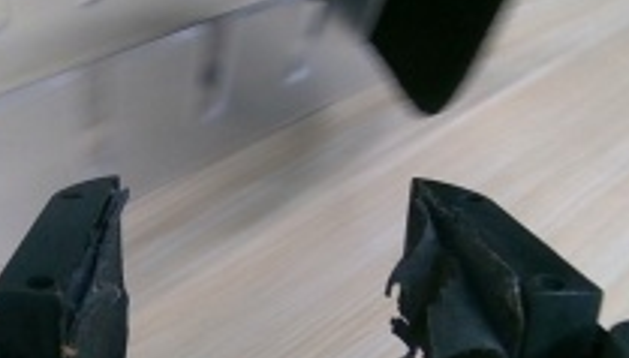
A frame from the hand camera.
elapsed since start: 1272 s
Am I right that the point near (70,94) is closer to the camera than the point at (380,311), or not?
yep
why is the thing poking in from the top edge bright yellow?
It's not yellow, it's black.
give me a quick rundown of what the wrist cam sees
Two dark gripper fingers come in from the bottom corners, and the right one has ragged, torn edges. Behind them is a pale wood-grain surface, with a blurry grey panel or object at upper left. A black object with a rounded corner pokes in from the top.
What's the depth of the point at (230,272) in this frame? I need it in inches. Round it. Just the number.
8
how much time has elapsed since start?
1272 s have elapsed since start.
